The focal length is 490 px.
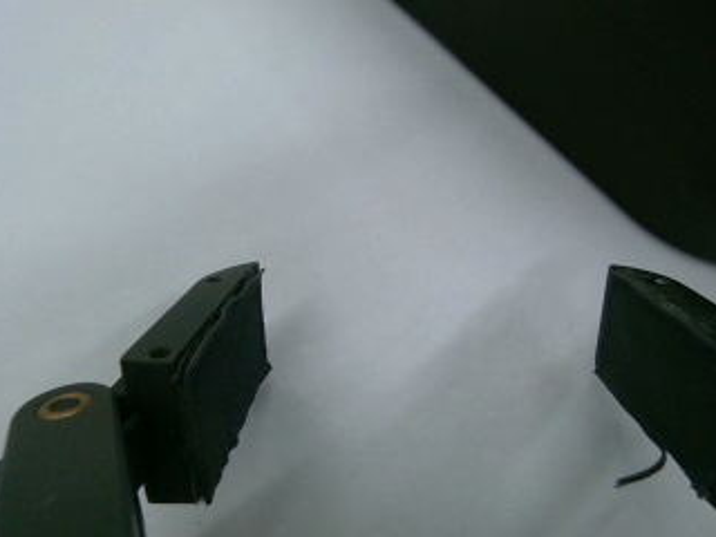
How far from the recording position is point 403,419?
0.105 m

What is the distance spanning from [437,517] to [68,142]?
13.2 cm

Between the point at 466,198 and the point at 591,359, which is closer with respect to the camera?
the point at 591,359

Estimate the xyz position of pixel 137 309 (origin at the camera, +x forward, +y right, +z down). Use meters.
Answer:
(0.109, -0.048, 0.009)

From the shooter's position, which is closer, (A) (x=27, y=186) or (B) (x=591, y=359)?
(B) (x=591, y=359)

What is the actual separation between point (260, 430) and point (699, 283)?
10.7 cm

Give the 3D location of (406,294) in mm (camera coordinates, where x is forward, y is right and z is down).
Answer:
(117, 12, 6)

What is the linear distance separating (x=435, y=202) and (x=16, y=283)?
10.3 cm

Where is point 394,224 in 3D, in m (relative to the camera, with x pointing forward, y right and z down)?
(0.125, 0.010, -0.011)

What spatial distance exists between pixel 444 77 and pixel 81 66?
10.7 cm

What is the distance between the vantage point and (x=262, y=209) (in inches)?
5.00

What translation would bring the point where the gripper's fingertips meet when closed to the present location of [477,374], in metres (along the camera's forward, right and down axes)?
(-0.004, 0.010, 0.017)

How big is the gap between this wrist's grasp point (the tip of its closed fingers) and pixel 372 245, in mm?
21

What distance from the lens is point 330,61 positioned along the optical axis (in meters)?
0.149

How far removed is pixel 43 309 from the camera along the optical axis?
0.116 meters

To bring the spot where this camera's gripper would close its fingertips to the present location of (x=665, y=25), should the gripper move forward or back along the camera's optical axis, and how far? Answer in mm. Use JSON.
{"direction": "back", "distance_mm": 22}

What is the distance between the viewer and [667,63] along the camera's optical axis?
0.095 meters

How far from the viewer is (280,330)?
11.2 centimetres

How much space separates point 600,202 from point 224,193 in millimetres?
100

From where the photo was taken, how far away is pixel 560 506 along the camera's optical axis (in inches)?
3.81

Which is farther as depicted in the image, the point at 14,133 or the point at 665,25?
the point at 14,133

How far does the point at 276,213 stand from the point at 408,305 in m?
0.041

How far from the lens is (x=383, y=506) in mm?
97

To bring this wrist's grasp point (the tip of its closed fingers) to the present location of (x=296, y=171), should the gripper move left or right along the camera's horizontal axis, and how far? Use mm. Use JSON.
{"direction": "left", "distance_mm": 33}

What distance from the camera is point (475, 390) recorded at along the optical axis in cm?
10.7
